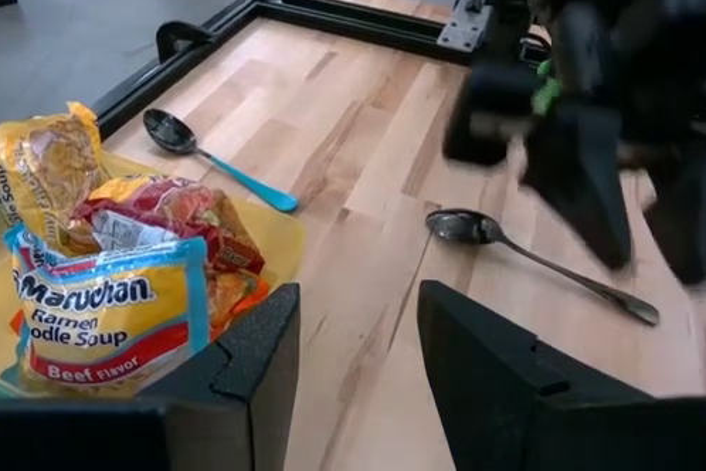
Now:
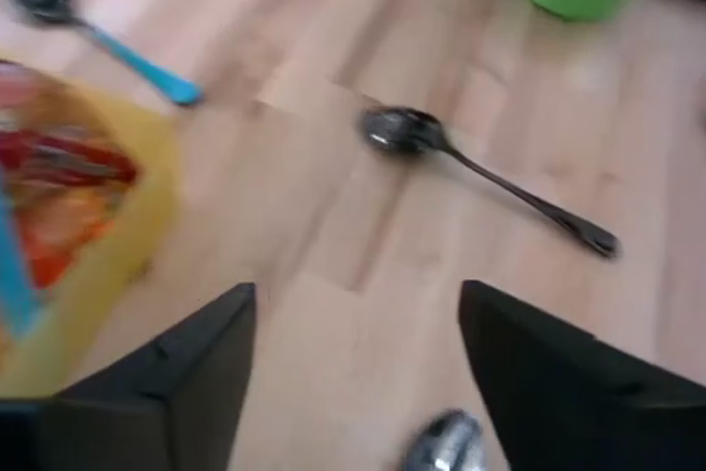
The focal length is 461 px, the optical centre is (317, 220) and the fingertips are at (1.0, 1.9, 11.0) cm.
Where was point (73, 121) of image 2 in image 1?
[228, 222]
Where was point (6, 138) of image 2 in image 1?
[203, 232]
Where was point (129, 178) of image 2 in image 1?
[258, 266]
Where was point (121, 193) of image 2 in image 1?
[254, 278]
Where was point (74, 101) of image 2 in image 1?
[228, 208]
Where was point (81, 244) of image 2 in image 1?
[231, 317]
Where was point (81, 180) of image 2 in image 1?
[226, 268]
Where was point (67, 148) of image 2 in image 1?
[225, 242]
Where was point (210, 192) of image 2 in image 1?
[314, 279]
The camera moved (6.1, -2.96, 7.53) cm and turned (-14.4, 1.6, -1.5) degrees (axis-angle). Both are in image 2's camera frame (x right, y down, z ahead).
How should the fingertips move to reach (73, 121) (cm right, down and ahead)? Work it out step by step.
Same point in image 1: (228, 222)
Lens distortion: small
Without the rotation = (228, 222) rotated by (14.4, -1.6, 1.5) degrees = (213, 101)
Parallax in x = 213 − 73 = 140 px
Pixels from centre = 213 − 317 = -104 px
Depth = (focal length × move right − pixels from centre × move ahead) / parallax = (461 × 6.1 − (-104) × 7.53) / 140 = (2812.1 − (-783.12)) / 140 = 3595.22 / 140 = 25.7 cm
Right of the camera ≈ -13.8 cm
Down from the camera ≈ -5.5 cm
Offset = (right, down, depth) − fingertips = (-13.8, -5.5, 25.7) − (1.0, 1.9, 11.0) = (-14.8, -7.4, 14.7) cm
Between the fingers? no
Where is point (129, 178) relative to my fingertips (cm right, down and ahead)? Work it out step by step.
Same point in image 1: (258, 266)
Lens distortion: small
Without the rotation = (258, 266) rotated by (14.4, -1.6, 1.5) degrees = (245, 148)
Parallax in x = 245 − 129 = 116 px
Pixels from centre = 245 − 317 = -72 px
Depth = (focal length × move right − pixels from centre × move ahead) / parallax = (461 × 6.1 − (-72) × 7.53) / 116 = (2812.1 − (-542.16)) / 116 = 3354.26 / 116 = 28.9 cm
Right of the camera = (x − centre x) × depth / focal length = (129 − 317) × 28.9 / 461 = -11.8 cm
Down from the camera = (y − centre y) × depth / focal length = (178 − 220) × 28.9 / 461 = -2.6 cm
Offset = (right, down, depth) − fingertips = (-11.8, -2.6, 28.9) − (1.0, 1.9, 11.0) = (-12.8, -4.5, 17.9) cm
Between the fingers? no
